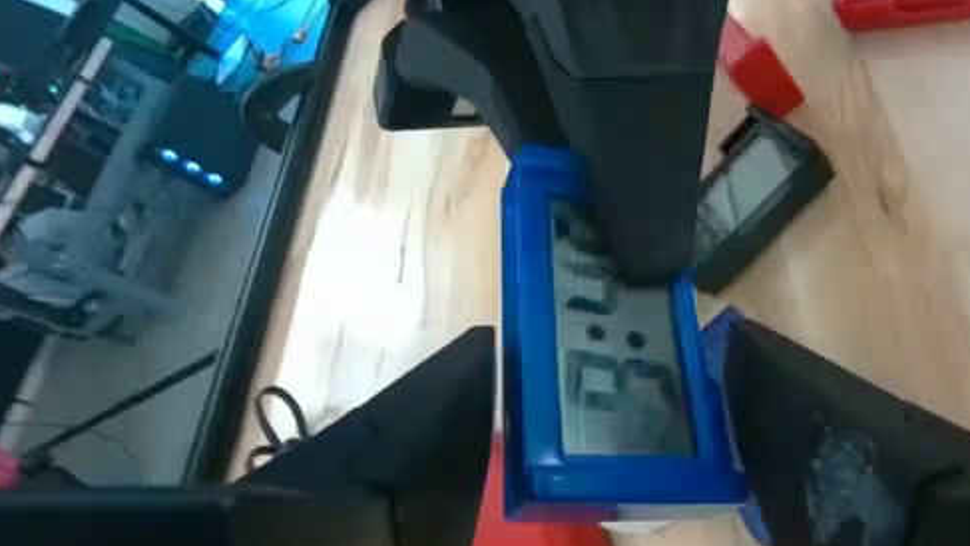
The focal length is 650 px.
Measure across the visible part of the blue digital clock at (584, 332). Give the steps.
Real span ~ 3.2 cm
Endpoints: (502, 334), (697, 330)
Apparent span = sqrt((697 - 502)**2 + (334 - 330)**2) = 195 px
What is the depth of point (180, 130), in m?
3.362
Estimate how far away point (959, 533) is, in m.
0.054
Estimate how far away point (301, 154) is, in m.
0.542
